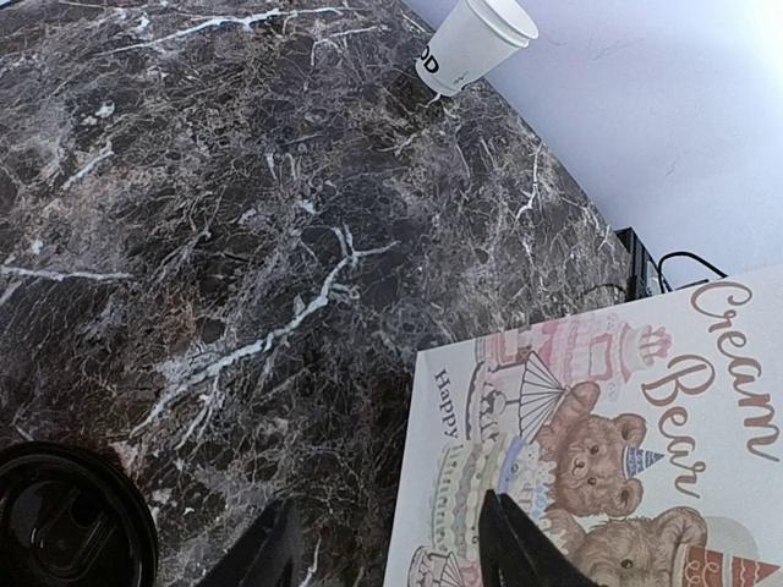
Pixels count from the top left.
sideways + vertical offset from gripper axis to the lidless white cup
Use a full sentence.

Lining the jaws up with the lidless white cup requires a translation of 9.5 centimetres right and 18.3 centimetres up.

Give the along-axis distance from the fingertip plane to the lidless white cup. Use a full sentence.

In the pointing direction, the distance still to close between the jaws and the lidless white cup is 36.3 centimetres.

